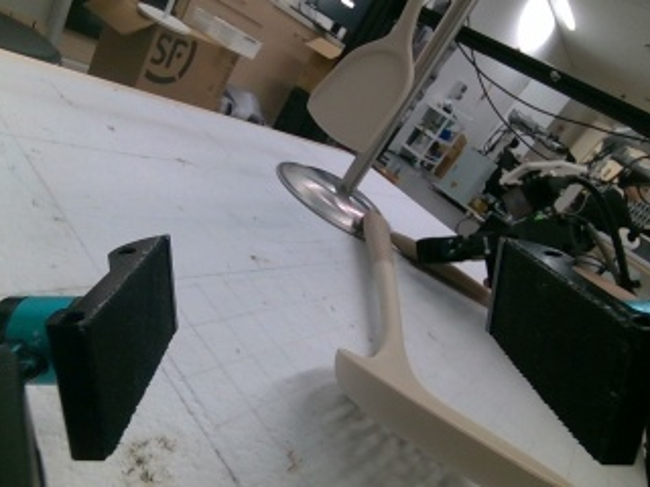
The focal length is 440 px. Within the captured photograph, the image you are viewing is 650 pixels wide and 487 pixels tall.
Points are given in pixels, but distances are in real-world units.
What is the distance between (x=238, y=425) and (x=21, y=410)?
131 millimetres

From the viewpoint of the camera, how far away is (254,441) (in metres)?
0.16

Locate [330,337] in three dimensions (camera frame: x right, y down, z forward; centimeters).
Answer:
(0.2, 5.4, 25.2)

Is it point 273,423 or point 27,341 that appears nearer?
point 27,341

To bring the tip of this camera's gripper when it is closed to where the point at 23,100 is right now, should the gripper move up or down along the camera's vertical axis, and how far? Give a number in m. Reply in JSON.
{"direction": "up", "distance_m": 0.103}

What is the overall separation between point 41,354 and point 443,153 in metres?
5.02

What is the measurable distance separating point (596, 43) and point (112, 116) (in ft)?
17.75

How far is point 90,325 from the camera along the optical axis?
0.06 meters

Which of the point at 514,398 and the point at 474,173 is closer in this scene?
the point at 514,398

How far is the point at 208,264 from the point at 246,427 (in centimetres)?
10.2

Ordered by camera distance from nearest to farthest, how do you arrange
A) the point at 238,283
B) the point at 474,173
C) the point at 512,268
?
the point at 512,268, the point at 238,283, the point at 474,173

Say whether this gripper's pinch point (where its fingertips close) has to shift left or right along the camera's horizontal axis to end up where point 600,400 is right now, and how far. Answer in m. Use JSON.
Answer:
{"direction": "right", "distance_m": 0.042}

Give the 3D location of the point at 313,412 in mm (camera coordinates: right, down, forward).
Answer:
(-5, 75, 194)

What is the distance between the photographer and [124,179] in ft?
0.88

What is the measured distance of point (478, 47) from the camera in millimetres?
1243

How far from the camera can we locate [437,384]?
0.914 ft

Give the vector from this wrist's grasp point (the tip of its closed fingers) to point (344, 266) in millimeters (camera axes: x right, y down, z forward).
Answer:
(14, 11, 234)

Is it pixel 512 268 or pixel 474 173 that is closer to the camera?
pixel 512 268

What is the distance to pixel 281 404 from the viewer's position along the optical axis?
0.614ft

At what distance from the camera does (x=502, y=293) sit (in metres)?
0.10

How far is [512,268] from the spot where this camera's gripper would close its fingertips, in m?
0.04

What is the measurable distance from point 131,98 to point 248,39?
1776mm

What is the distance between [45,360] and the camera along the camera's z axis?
63 mm

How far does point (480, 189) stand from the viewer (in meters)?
4.74

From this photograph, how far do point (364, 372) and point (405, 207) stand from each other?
506 millimetres

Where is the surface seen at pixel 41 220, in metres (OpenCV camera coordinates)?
(-0.132, -0.011, 0.194)

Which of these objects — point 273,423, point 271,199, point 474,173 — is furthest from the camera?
point 474,173
